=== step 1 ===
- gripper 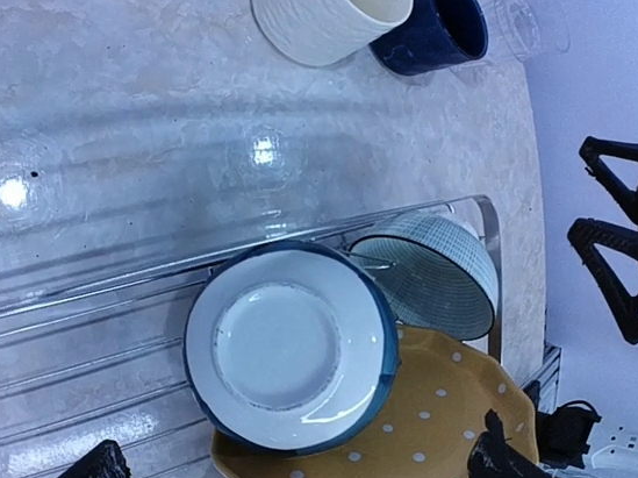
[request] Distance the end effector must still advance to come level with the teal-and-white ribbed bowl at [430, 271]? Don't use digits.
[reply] One hundred eighty-nine millimetres
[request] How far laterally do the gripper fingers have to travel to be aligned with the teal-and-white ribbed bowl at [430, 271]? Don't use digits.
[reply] Right: one hundred millimetres
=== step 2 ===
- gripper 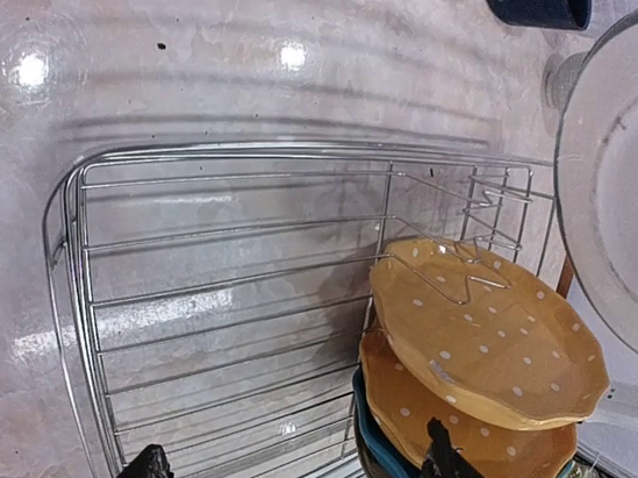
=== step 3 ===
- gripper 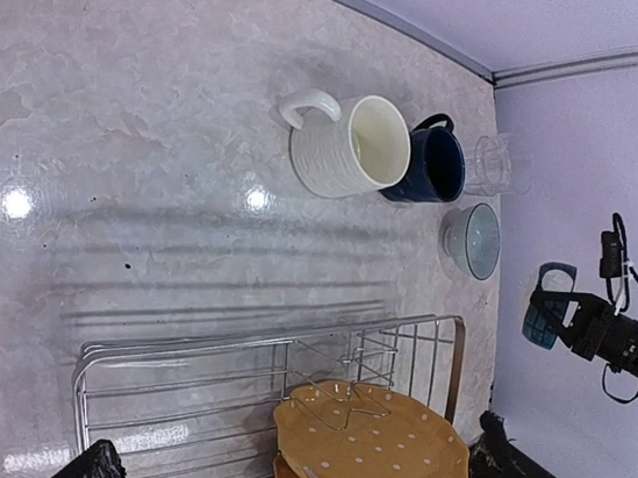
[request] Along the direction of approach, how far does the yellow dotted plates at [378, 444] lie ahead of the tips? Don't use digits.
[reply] One hundred eighty-seven millimetres
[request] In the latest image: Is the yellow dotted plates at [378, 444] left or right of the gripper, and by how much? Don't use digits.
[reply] Right: eighty-five millimetres
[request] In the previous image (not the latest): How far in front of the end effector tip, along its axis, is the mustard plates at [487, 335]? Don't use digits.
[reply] One hundred forty-five millimetres
